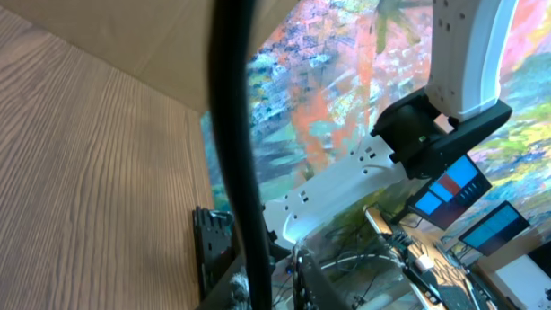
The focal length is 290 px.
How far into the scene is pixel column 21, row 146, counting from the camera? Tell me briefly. 16.7 in or so.
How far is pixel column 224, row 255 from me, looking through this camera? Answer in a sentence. It's roughly 20.2 in from the lens.
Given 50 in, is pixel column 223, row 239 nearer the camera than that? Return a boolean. true
